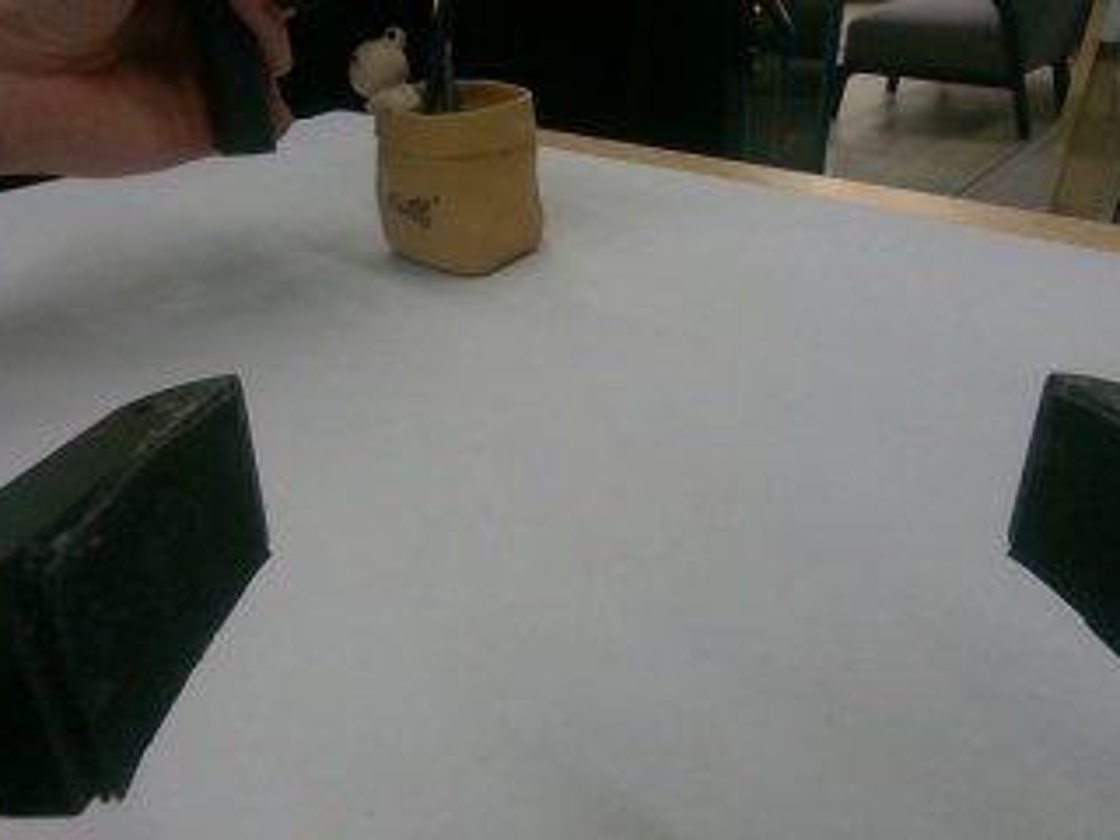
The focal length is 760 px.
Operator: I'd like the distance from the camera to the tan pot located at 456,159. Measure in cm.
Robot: It's roughly 34.1 centimeters from the lens.
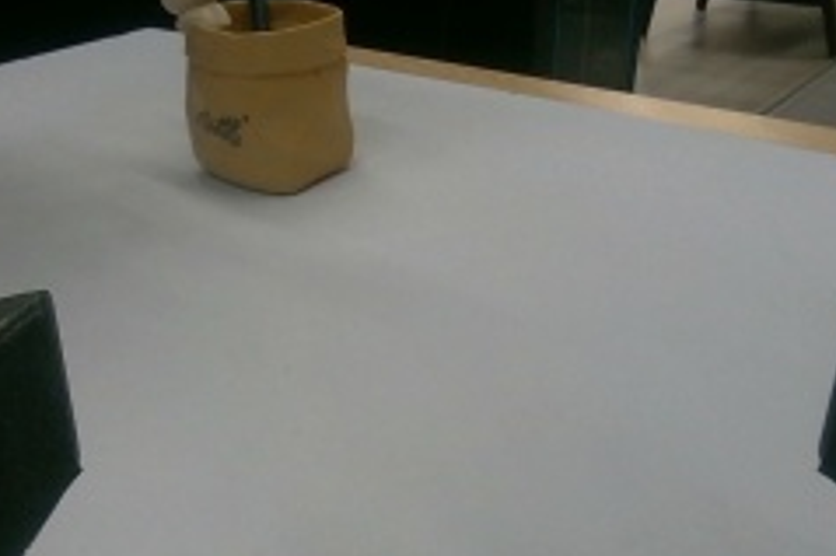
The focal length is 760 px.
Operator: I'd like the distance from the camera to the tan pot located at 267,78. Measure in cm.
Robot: It's roughly 34.0 centimeters from the lens.
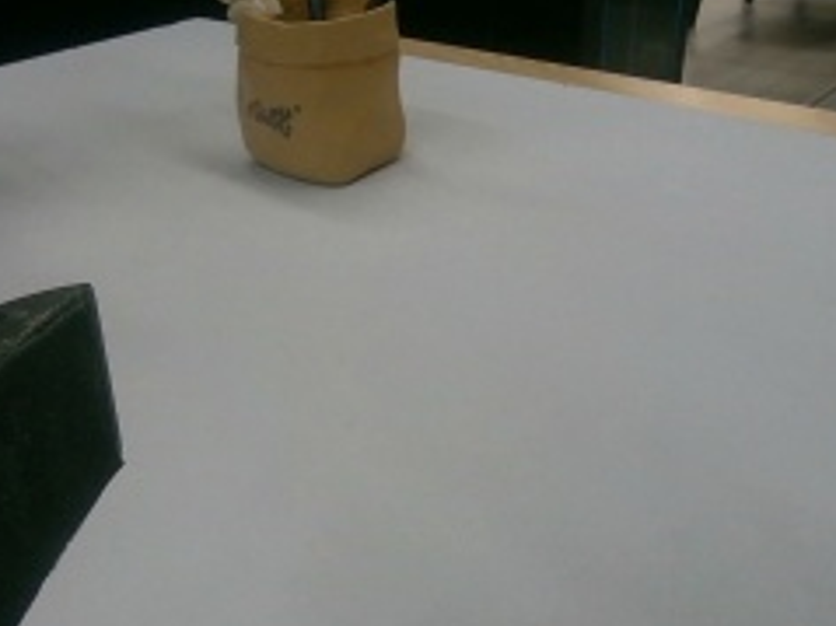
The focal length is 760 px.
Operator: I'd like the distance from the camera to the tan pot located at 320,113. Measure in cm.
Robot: It's roughly 34.9 centimeters from the lens.
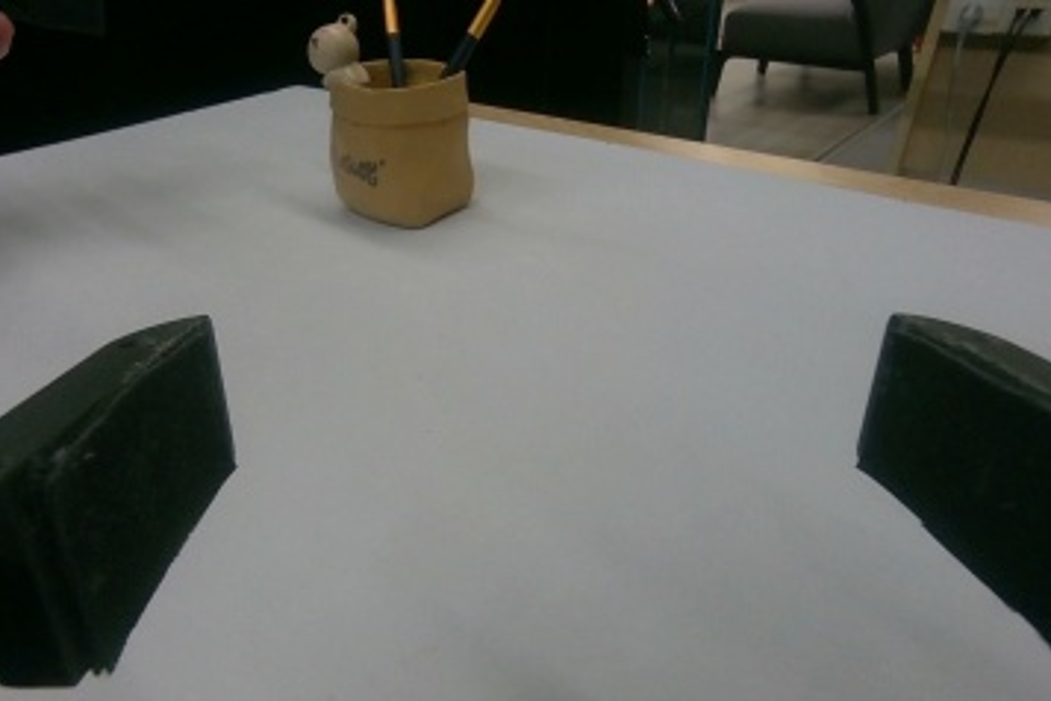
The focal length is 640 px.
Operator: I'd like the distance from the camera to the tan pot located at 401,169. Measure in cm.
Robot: It's roughly 34.6 centimeters from the lens.
